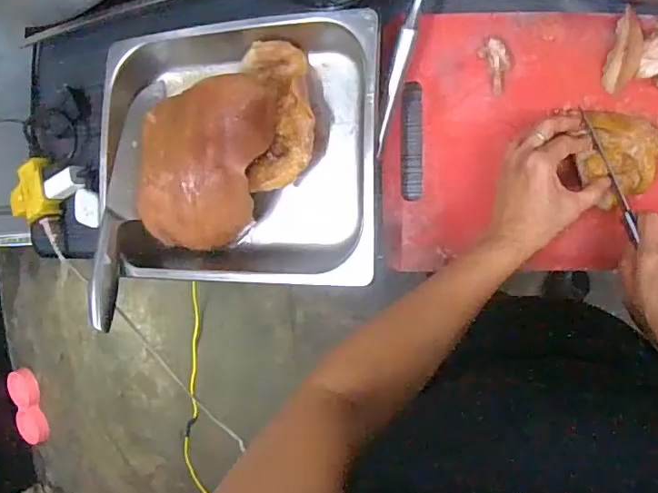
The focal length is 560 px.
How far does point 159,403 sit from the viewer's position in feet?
5.24

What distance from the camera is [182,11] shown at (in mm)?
580

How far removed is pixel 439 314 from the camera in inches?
15.89

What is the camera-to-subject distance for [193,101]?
524 mm

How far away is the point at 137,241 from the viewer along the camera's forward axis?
605mm

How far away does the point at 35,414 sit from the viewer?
1781 mm

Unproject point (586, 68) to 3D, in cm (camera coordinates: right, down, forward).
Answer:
(24.6, -17.8, 48.7)

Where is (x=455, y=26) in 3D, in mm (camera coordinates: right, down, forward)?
(119, -221, 519)

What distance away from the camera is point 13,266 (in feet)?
5.81

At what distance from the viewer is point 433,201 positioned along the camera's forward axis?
1.775 feet

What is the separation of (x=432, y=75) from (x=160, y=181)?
290 millimetres

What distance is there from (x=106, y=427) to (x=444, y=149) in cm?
161.2

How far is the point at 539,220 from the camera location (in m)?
0.44

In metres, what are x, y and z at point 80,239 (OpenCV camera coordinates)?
(-0.326, -0.007, 0.674)
